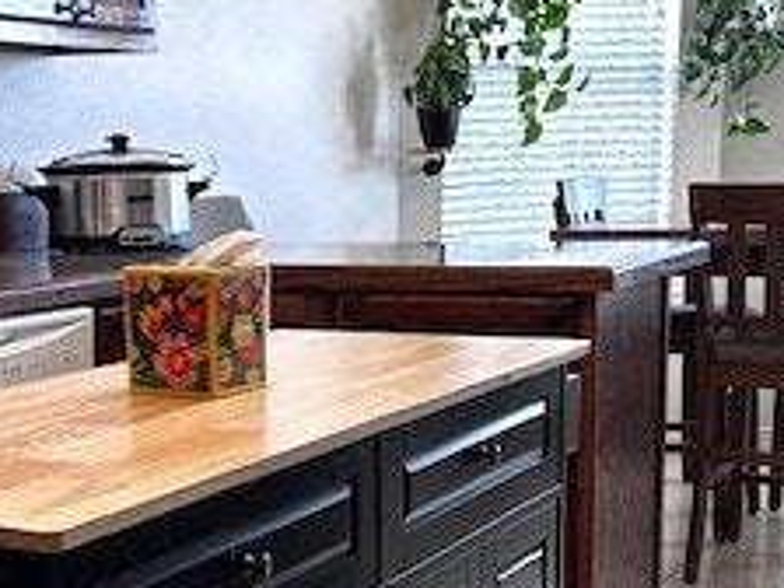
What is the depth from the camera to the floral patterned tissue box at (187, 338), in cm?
168.1
